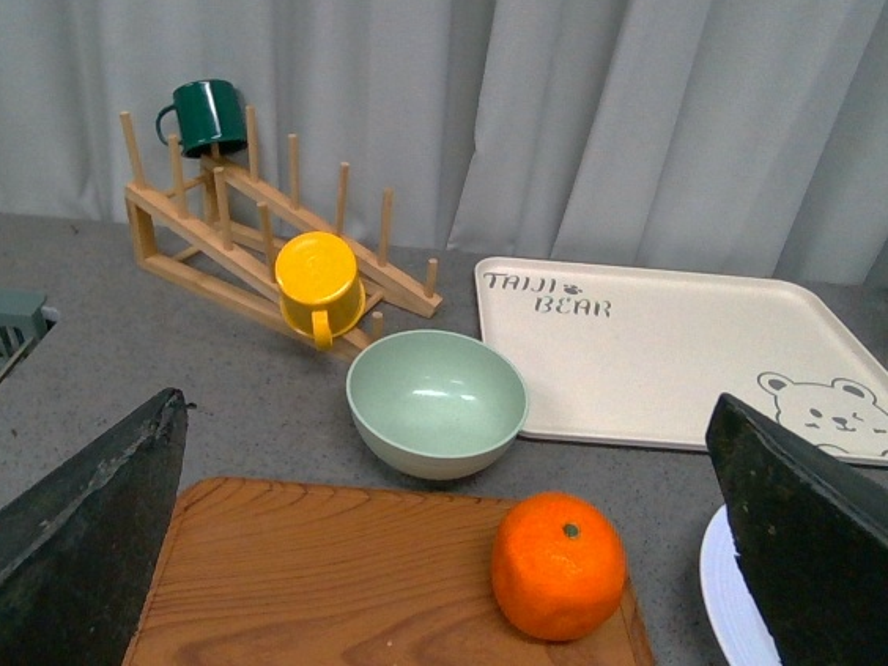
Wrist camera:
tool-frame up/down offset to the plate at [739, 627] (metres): 0.275 down
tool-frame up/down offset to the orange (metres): 0.222 down
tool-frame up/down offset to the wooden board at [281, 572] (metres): 0.271 down
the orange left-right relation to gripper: right
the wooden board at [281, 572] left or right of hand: left
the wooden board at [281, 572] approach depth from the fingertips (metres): 0.170
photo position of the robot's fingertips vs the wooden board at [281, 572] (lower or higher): higher
